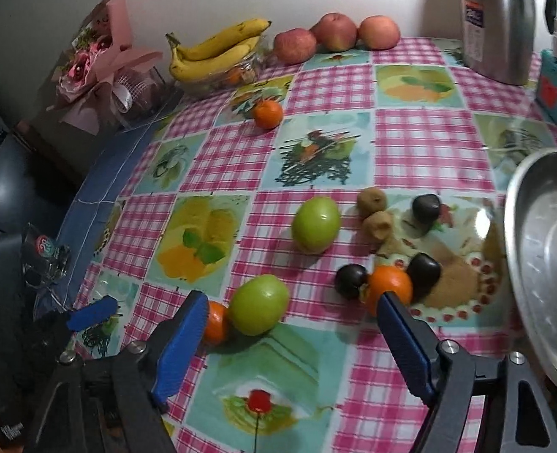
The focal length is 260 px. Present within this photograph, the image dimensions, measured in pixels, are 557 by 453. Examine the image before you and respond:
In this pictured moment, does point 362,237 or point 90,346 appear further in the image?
point 90,346

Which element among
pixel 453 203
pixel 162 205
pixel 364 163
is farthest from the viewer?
pixel 162 205

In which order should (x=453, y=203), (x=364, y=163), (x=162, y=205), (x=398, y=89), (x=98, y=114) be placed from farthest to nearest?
(x=98, y=114)
(x=162, y=205)
(x=398, y=89)
(x=364, y=163)
(x=453, y=203)

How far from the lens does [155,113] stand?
53.7cm

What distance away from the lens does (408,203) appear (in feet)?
0.679

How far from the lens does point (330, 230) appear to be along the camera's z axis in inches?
7.64

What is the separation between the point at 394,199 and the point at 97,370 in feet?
0.771

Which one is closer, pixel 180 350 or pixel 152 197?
pixel 180 350

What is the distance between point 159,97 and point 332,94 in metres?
0.474

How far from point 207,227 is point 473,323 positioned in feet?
0.888

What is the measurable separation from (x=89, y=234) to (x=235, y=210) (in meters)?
0.329

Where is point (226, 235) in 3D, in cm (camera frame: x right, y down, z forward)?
(-5.4, 0.9, 26.5)

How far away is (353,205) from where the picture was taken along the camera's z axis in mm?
228

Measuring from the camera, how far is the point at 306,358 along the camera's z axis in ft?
0.579

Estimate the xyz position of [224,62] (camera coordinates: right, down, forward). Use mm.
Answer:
(-99, -291, 389)

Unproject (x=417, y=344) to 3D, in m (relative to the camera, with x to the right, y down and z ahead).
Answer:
(0.045, 0.039, 0.069)

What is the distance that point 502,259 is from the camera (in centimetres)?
15.0

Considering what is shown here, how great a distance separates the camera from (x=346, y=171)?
0.248 metres

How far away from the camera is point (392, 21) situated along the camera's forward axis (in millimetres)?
304

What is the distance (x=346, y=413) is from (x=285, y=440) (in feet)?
0.162

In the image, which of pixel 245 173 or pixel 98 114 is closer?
pixel 245 173

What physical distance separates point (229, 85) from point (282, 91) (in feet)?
0.437

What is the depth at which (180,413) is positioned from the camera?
173mm
